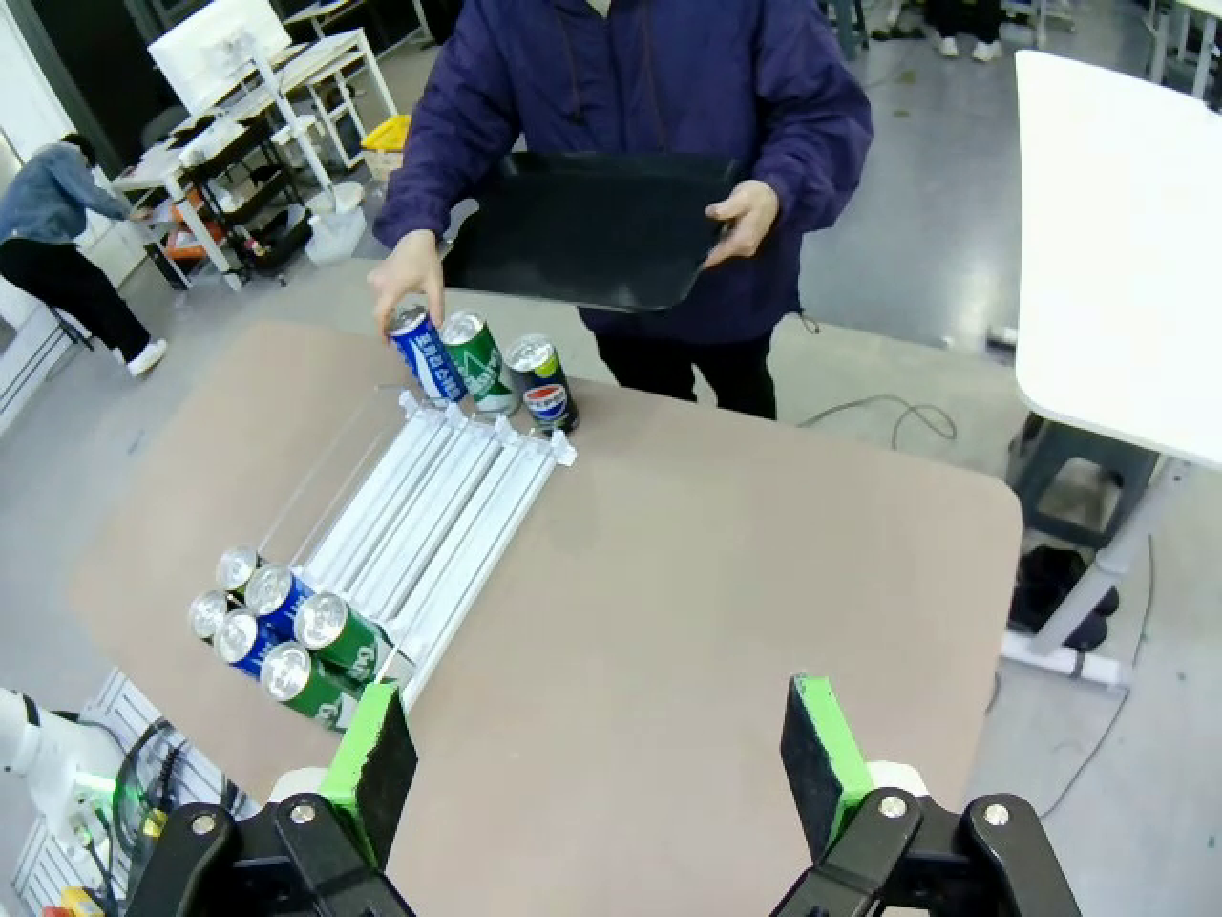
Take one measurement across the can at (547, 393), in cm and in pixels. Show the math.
Real size ≈ 10.9 cm
Opposite edges: (524, 336), (561, 428)
Apparent size = √((561 − 524)² + (428 − 336)²) = 99 px
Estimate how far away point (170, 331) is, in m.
2.802
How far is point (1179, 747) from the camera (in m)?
1.085
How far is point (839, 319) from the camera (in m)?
1.989
